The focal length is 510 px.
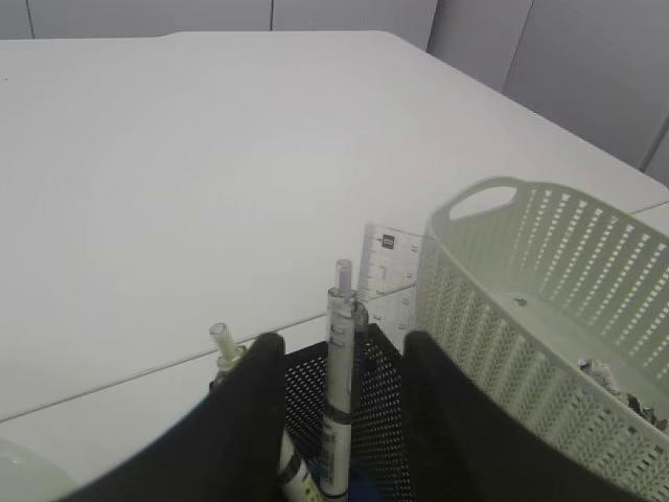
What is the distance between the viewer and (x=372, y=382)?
19.8 cm

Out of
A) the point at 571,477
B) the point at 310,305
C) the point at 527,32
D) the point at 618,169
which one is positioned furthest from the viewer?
the point at 527,32

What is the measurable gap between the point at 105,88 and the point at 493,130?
0.48 m

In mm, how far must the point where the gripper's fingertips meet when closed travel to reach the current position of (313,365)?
78

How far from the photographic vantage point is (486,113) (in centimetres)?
71.7

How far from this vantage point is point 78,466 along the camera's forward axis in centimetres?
25.2

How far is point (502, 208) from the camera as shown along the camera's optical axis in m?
0.36

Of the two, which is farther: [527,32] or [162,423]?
[527,32]

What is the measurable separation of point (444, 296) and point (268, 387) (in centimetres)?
20.9

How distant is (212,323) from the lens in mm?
337

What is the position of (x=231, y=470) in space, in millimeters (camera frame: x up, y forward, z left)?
(-31, 69, 14)

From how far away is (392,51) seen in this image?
2.886ft

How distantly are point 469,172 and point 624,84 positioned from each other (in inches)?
17.04

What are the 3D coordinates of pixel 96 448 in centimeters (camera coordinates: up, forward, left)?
(-10.8, 26.1, 12.0)

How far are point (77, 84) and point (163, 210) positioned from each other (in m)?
0.27

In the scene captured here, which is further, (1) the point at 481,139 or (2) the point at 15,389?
(1) the point at 481,139

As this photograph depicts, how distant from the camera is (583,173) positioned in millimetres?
612

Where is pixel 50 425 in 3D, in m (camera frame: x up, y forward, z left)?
(-0.098, 0.267, 0.146)

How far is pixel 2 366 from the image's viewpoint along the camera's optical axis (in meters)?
0.29

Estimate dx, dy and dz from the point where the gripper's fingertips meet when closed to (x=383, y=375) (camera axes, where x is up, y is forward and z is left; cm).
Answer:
(-2.2, 7.4, -1.6)

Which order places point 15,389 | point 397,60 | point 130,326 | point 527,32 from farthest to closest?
point 527,32
point 397,60
point 130,326
point 15,389

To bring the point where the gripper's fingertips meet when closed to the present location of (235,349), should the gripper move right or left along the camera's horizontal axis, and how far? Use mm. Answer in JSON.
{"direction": "left", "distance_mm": 35}

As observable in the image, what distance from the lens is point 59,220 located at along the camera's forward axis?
39.7 centimetres

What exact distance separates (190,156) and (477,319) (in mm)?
340

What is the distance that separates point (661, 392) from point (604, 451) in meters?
0.15

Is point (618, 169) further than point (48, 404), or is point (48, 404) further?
point (618, 169)

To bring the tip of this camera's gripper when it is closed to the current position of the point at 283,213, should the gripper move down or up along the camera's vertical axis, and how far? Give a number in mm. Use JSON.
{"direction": "up", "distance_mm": 49}
